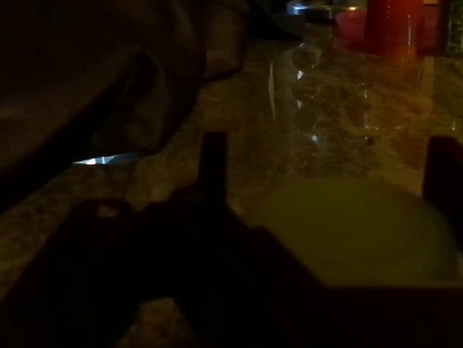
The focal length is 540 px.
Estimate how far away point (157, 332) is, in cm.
23.0
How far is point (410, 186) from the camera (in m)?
0.334
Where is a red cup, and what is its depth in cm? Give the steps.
Pixel: (393, 1)
Opposite edges: (367, 8), (424, 14)
Size in the image = √((424 − 367)² + (14 − 8)²) = 57 px
Actual size ≈ 6.9 cm
Distance from the camera = focal length × actual size / size in the image = 540 × 6.9 / 57 = 65.4 cm
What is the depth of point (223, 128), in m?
0.455
